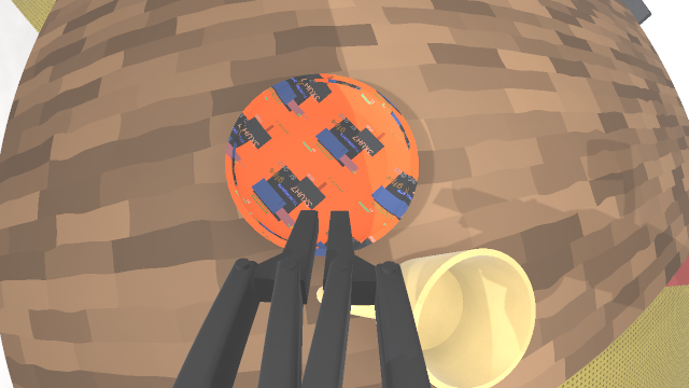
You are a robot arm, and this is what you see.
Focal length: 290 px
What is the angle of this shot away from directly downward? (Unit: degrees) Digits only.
16
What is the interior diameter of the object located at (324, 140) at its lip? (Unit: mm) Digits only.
125
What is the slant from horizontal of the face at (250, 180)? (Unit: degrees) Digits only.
22
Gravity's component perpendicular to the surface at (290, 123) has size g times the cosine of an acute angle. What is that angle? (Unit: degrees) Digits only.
0
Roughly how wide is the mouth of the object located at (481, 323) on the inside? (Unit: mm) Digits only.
65
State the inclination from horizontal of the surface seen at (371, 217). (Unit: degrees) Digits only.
22
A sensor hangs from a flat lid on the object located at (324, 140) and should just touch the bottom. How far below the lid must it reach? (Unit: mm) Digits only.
10
